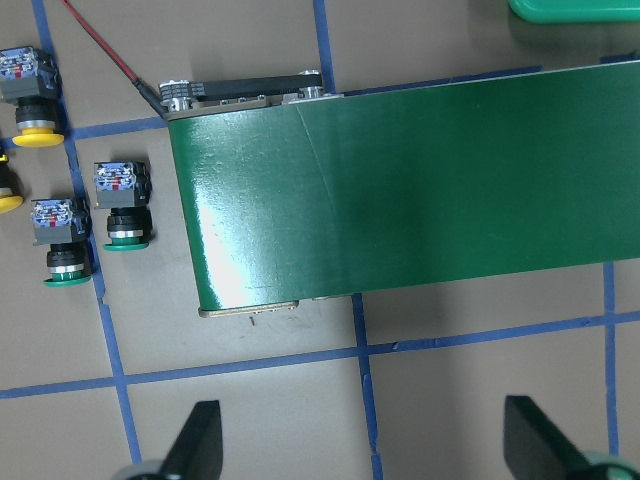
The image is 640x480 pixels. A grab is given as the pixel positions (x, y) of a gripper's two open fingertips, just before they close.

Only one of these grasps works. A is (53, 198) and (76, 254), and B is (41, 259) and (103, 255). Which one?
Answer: B

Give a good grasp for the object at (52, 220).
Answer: [[39, 246], [97, 230]]

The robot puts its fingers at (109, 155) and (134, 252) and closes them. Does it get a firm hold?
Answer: Yes

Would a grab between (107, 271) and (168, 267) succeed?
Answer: No

